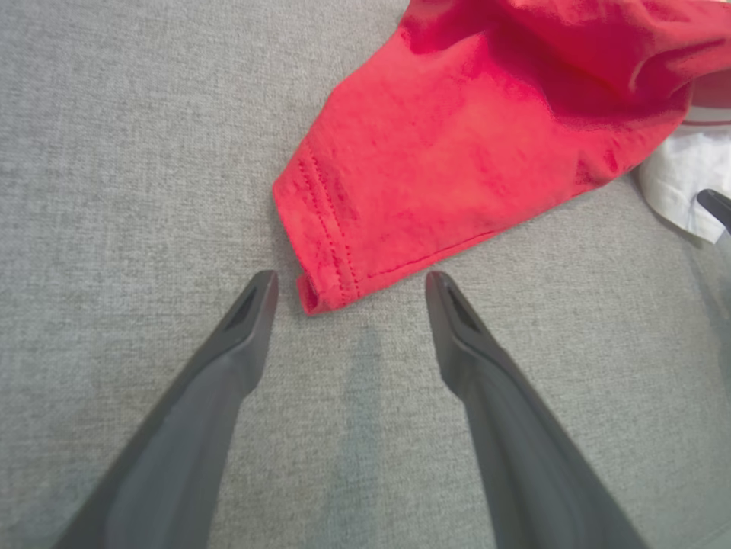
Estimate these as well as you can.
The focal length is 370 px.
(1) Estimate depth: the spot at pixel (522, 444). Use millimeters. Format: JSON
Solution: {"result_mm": 66}
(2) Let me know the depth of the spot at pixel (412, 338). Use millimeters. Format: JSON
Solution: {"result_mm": 135}
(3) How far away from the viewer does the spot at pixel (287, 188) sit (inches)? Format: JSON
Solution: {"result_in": 4.8}
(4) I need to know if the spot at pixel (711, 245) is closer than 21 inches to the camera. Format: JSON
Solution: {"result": true}
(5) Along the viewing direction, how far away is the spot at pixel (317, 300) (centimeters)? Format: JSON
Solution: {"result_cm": 11.7}
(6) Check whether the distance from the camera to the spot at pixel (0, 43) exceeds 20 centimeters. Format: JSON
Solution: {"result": false}
